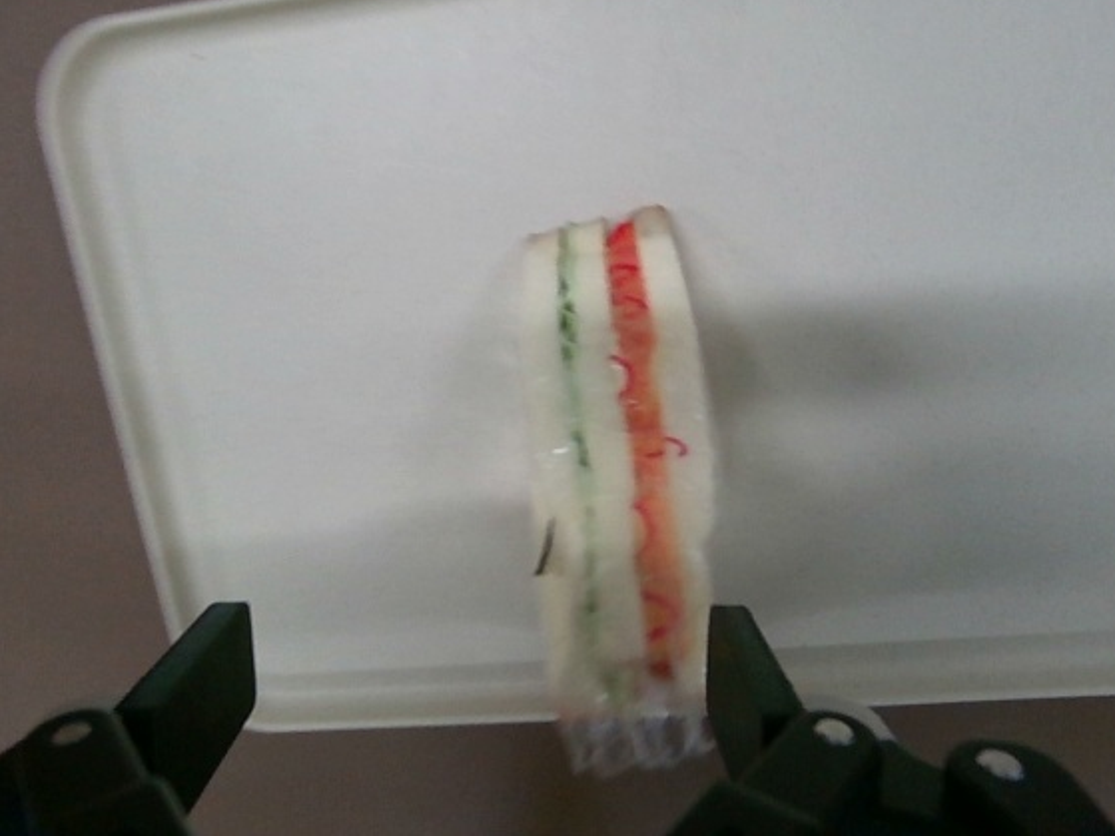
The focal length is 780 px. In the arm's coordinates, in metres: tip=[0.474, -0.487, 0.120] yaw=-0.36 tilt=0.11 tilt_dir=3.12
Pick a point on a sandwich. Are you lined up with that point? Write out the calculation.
Sandwich: at (615, 497)
Going straight down, the gripper lands at: (542, 448)
Offset right in the image: about 0.027 m
Offset up in the image: about 0.012 m (measured parallel to the ground, though from here the point appears below the landing spot)
Image right, in the arm's axes = (cos(yaw), sin(yaw)) = (cos(-0.36), sin(-0.36)) = (0.936, -0.352)
Image up, in the arm's axes = (-sin(yaw), cos(yaw)) = (0.352, 0.936)
Move = offset right * image right + offset up * image up = 0.027 * (0.936, -0.352) + 0.012 * (0.352, 0.936) = (0.029, 0.002) m
Target = tip + move = (0.474, -0.487) + (0.029, 0.002) = (0.503, -0.485) m
Length of the move = sqrt(0.029^2 + 0.002^2) = 0.029 m
Lined up (within 0.02 m)? 0.029 >= 0.02, so no
